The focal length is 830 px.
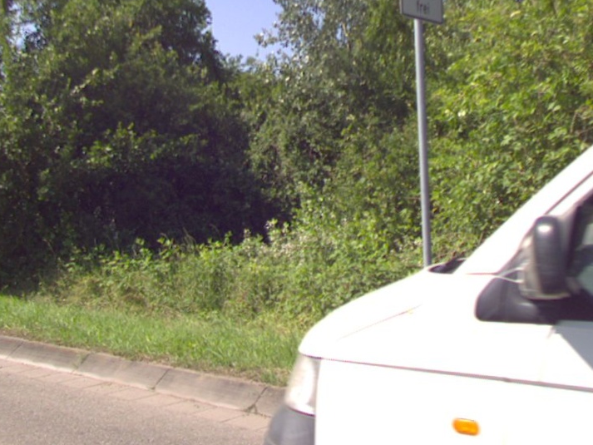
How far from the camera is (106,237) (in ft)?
47.7

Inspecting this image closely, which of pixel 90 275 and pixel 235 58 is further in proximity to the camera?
pixel 235 58

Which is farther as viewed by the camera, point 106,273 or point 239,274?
point 106,273

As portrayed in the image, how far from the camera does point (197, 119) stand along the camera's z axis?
21.0m

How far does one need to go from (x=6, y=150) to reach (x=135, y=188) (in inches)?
130

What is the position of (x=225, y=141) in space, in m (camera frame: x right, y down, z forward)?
(-1.84, -1.97, 20.67)

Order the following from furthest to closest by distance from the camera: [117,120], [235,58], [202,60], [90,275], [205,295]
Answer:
[235,58] > [202,60] > [117,120] > [90,275] > [205,295]

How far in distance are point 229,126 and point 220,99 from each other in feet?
2.34

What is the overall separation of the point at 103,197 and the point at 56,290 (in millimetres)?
6165

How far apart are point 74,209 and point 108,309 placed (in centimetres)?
364

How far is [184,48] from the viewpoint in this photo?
23755 millimetres

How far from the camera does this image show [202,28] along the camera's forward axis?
2608cm

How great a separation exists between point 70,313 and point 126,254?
451cm

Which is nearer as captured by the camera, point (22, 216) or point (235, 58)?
point (22, 216)

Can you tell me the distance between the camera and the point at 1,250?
556 inches

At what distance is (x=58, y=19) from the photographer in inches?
583

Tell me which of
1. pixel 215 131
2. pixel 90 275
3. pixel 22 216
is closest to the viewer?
pixel 90 275

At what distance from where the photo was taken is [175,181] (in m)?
16.9

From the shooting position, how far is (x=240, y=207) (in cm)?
1912

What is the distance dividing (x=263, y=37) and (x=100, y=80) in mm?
6220

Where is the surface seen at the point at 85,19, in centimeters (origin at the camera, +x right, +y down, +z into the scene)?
(-404, -371, 1527)

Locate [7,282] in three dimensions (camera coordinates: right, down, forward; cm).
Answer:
(-505, 102, 1409)

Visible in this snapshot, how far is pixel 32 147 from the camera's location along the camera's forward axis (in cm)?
1416
